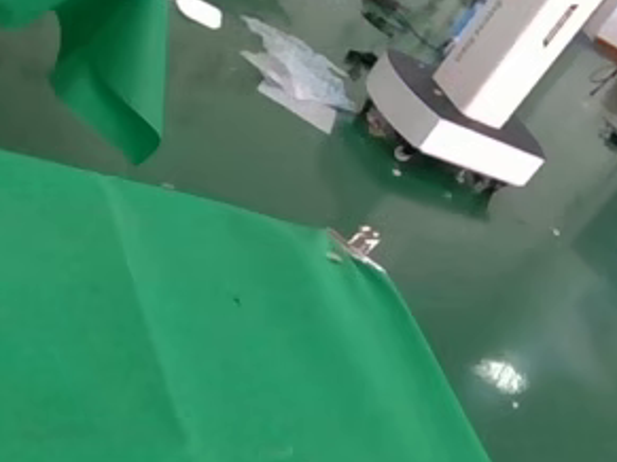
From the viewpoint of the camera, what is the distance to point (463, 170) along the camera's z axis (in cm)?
330.1

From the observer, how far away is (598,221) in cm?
385.7

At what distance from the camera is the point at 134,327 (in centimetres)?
59.0

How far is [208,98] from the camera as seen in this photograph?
271.1 centimetres

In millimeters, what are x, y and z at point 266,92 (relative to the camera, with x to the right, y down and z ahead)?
(-151, -495, 2995)

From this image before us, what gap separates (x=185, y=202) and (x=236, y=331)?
15.3 centimetres

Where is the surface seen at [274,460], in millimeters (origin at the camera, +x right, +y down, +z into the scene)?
(-23, 156, 561)

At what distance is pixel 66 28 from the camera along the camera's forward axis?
1379mm

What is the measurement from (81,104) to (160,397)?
0.922 metres

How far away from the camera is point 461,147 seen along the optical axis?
300.5 cm

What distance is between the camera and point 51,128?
6.776 ft

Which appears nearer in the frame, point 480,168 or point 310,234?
point 310,234

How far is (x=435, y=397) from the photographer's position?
0.724 m

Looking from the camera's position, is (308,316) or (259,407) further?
(308,316)

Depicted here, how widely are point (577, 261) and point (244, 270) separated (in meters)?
2.867

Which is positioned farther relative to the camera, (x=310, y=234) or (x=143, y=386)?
(x=310, y=234)

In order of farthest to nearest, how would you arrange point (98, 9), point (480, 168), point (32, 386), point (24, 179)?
point (480, 168), point (98, 9), point (24, 179), point (32, 386)

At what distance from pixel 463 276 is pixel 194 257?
6.932 ft

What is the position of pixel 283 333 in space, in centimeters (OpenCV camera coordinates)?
(-2.1, 8.4, 67.6)

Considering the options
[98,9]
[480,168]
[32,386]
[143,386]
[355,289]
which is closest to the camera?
[32,386]

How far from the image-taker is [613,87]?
631.3 centimetres

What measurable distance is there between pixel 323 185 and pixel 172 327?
2.089 m

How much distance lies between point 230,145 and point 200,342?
1974mm
